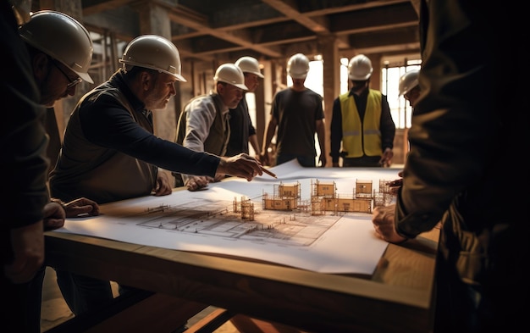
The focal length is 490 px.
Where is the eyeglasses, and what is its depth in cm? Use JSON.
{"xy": [67, 76], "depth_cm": 175.3}
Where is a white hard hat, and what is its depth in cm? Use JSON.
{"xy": [60, 40], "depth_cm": 172.7}
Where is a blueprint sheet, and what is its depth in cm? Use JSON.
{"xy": [256, 234], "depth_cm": 154.4}
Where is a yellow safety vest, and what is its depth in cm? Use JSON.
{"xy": [364, 128], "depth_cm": 408.1}
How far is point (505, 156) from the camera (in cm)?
120.7
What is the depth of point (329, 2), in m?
4.912
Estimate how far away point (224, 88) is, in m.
3.379
